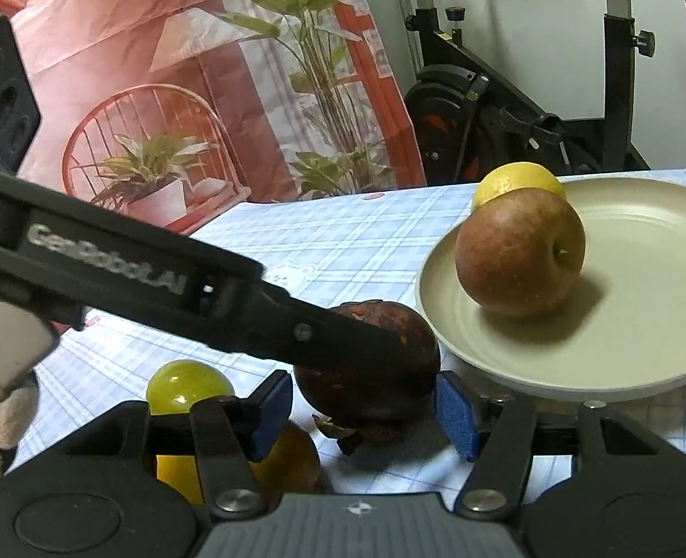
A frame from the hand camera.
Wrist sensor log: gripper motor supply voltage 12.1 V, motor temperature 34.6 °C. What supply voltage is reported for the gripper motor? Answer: 12.1 V
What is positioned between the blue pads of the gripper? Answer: A dark brownish-purple round fruit, resembling a mangosteen, is positioned between the blue pads.
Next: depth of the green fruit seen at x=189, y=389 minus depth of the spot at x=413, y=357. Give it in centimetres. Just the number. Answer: 4.4
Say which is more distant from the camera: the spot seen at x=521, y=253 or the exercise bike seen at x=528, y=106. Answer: exercise bike
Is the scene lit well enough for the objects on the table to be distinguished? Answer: Yes, the scene is lit well enough for the objects on the table to be clearly distinguished.
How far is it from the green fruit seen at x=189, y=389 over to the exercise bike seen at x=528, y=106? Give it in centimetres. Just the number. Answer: 95.3
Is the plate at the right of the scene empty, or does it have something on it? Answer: The plate is not empty, as there is a brownish-red round fruit on it.
